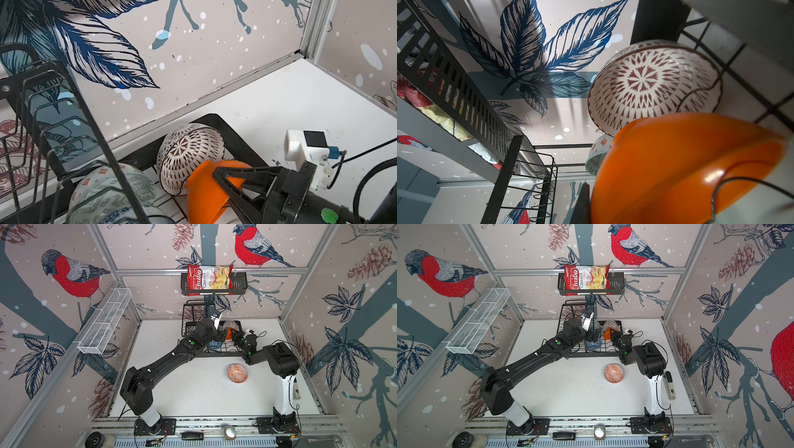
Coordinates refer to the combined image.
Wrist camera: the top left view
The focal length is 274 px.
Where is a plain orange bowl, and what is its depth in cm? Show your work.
Pixel: (202, 206)
Edge pixels: (187, 180), (228, 205)
Size in pixels = sqrt((228 - 187)^2 + (205 - 180)^2) = 48 px
Actual size ≈ 6.1 cm
Distance = focal length * actual size / size in pixels = 274 * 6.1 / 48 = 34.8 cm
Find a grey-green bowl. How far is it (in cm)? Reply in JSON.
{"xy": [110, 206], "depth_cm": 32.4}
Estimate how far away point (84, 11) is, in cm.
40.8
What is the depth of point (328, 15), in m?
0.663
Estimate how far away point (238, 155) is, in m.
0.446
